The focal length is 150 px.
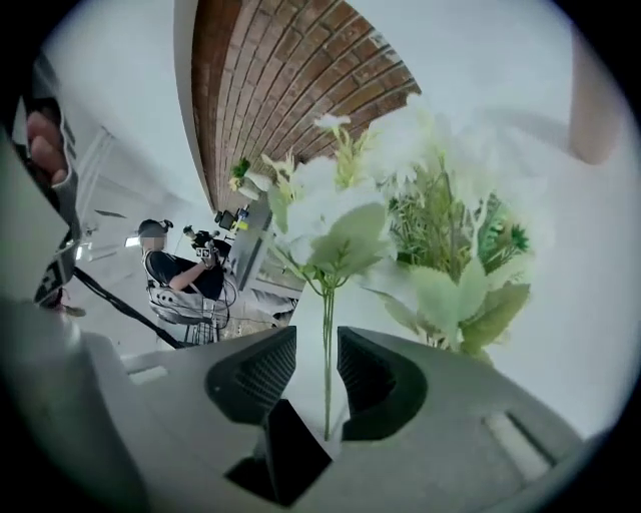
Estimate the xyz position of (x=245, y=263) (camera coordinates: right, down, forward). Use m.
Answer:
(-0.408, 0.055, 0.812)

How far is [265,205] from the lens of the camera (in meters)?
0.904

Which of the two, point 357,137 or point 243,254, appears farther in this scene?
point 243,254

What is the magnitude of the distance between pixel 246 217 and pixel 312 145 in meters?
1.041

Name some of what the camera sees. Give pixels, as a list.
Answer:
- white flowers (401,210)

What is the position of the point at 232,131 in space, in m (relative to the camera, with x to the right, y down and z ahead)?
(-0.523, -0.752, 0.712)

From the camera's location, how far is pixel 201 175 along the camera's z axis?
1358 mm

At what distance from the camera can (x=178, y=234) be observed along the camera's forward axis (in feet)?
11.924

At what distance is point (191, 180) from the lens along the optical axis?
147.4cm

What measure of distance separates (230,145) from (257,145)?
26.7 centimetres

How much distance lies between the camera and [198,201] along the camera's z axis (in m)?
2.762

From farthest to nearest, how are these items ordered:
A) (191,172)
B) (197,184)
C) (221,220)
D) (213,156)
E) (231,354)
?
1. (221,220)
2. (197,184)
3. (191,172)
4. (213,156)
5. (231,354)

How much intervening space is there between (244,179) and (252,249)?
848mm

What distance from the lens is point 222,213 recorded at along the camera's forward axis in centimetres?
346.8

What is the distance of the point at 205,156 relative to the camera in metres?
1.090

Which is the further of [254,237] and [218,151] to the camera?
[218,151]

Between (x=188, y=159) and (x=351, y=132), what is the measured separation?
52.18 inches

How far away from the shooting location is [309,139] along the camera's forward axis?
65.2cm
